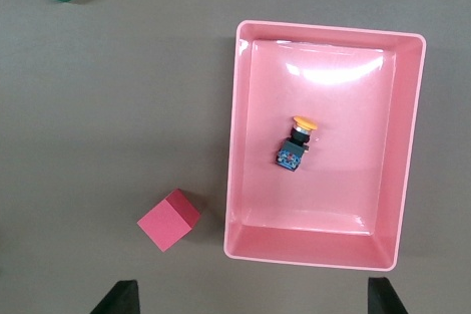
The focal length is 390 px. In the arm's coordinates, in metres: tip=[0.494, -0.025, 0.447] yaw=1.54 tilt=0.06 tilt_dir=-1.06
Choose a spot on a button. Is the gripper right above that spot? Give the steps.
Button: pixel (296, 147)
Going straight down, the gripper lands at: (285, 142)
Gap right in the picture: about 0.016 m
Gap up in the picture: about -0.009 m
Picture right, in the arm's axes = (cos(yaw), sin(yaw)) = (cos(1.54), sin(1.54)) = (0.031, 1.000)
Picture up, in the arm's axes = (-sin(yaw), cos(yaw)) = (-1.000, 0.031)
Move = gap right * picture right + gap up * picture up = 0.016 * (0.031, 1.000) + (-0.009) * (-1.000, 0.031) = (0.009, 0.016) m
Target = tip + move = (0.494, -0.025) + (0.009, 0.016) = (0.503, -0.009) m
Distance to move = sqrt(0.009^2 + 0.016^2) = 0.018 m
Lined up (within 0.02 m)? 0.018 < 0.02, so yes
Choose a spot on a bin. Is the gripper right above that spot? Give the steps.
Bin: pixel (330, 29)
Going straight down, the gripper lands at: (285, 142)
Gap right in the picture: about 0.059 m
Gap up in the picture: about 0.152 m
Picture right, in the arm's axes = (cos(yaw), sin(yaw)) = (cos(1.54), sin(1.54)) = (0.031, 1.000)
Picture up, in the arm's axes = (-sin(yaw), cos(yaw)) = (-1.000, 0.031)
Move = gap right * picture right + gap up * picture up = 0.059 * (0.031, 1.000) + 0.152 * (-1.000, 0.031) = (-0.150, 0.064) m
Target = tip + move = (0.494, -0.025) + (-0.150, 0.064) = (0.344, 0.039) m
Distance to move = sqrt((-0.150)^2 + 0.064^2) = 0.163 m
Lined up (within 0.02 m)? 0.163 >= 0.02, so no
